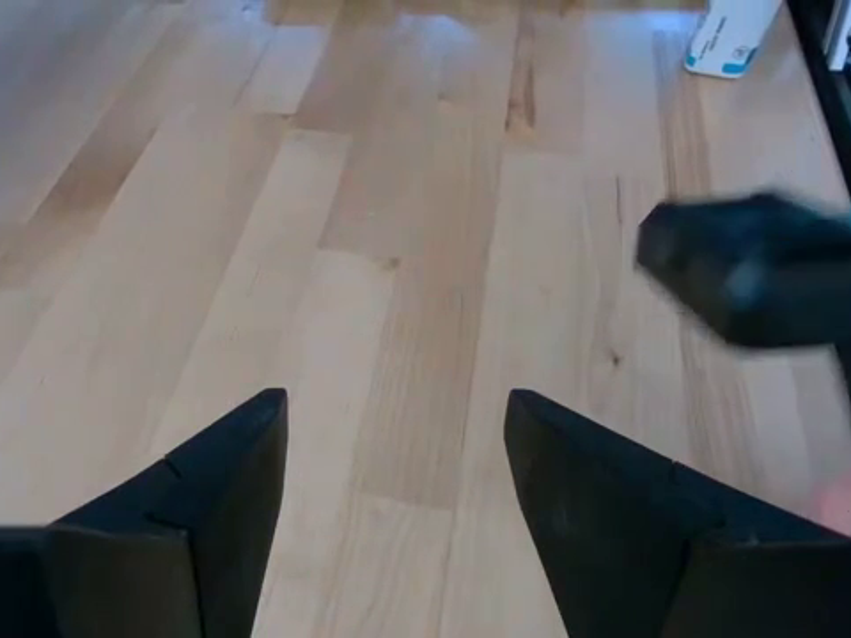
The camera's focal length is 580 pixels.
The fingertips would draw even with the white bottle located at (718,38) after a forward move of 30.3 cm.
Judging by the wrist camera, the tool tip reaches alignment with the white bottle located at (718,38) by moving up.
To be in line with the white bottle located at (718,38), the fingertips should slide 22.6 cm to the right.
